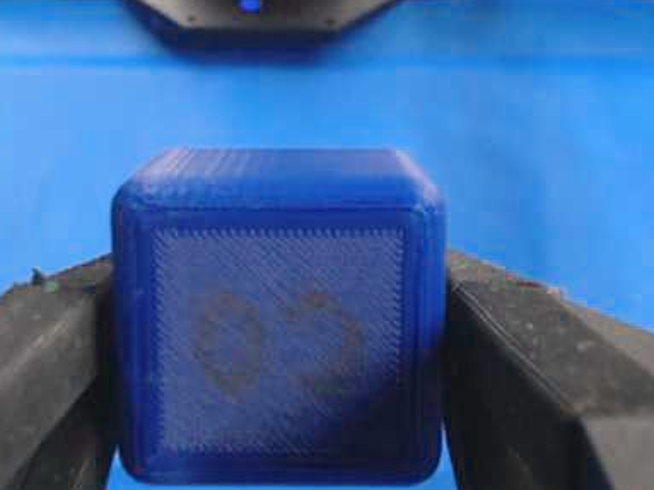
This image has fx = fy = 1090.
**What distance separates the block @ (277, 318) from point (227, 87)?**
43.5 cm

**How far away does point (227, 87) sit from the point where this was shot?**
55.9 cm

**Can you tell how far point (385, 444) is from the camera?**
13.8 cm

**Is the block @ (277, 318) in excess of 6 cm from the lens? Return a boolean.**
True

